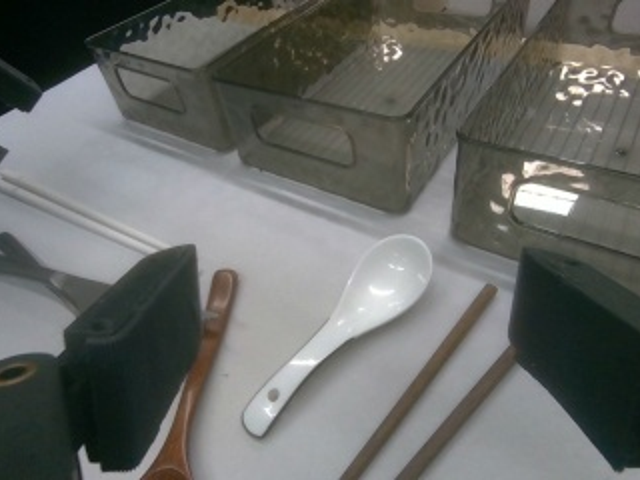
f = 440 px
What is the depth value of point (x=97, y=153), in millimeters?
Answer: It's roughly 402 millimeters from the lens.
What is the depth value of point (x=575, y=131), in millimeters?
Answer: It's roughly 336 millimeters from the lens.
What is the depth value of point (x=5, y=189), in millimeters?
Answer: It's roughly 381 millimeters from the lens.
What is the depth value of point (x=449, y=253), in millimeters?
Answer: It's roughly 270 millimeters from the lens.
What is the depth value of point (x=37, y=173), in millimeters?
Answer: It's roughly 393 millimeters from the lens.
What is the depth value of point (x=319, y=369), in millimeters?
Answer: It's roughly 229 millimeters from the lens.
